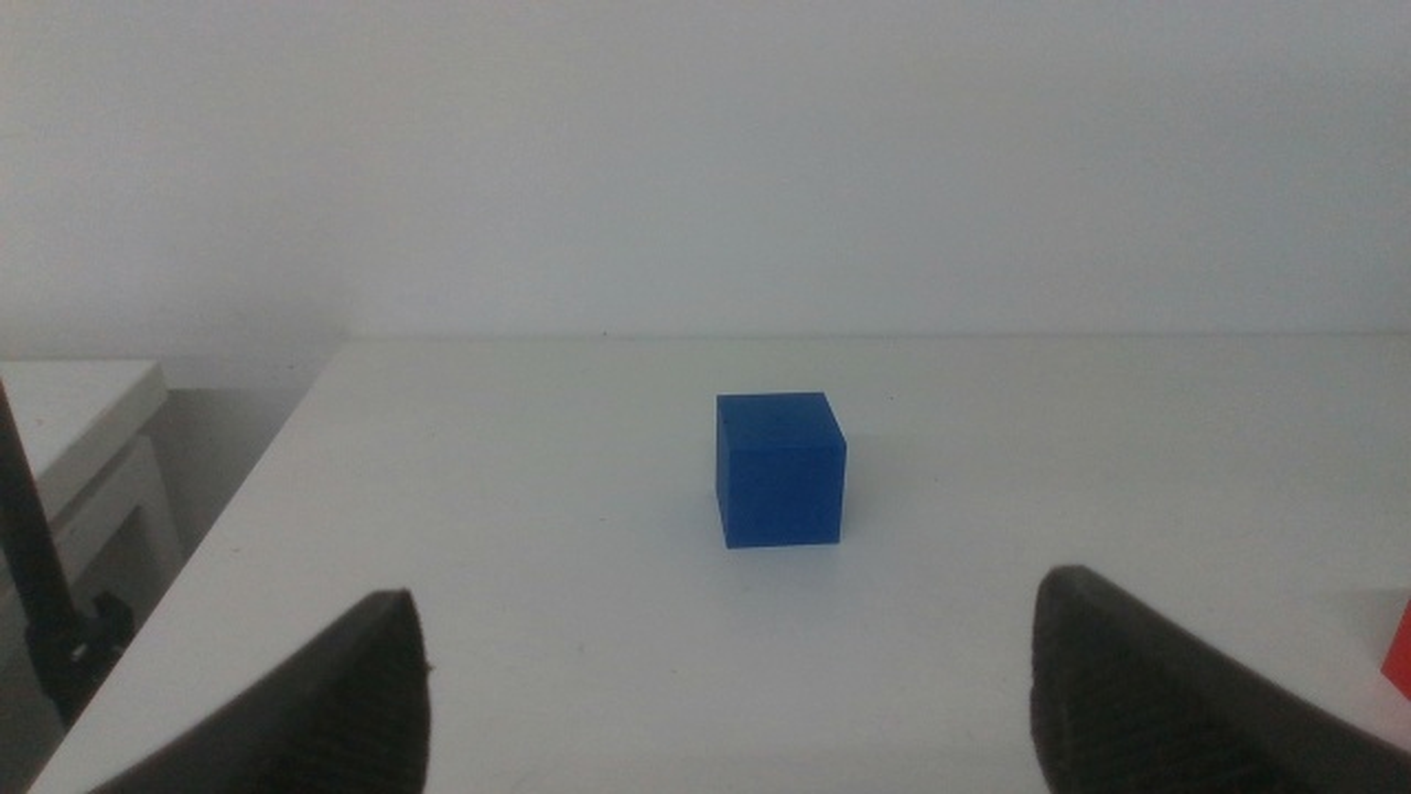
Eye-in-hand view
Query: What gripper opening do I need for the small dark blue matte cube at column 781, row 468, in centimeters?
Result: 5.4 cm
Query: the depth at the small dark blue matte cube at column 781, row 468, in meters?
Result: 0.416 m
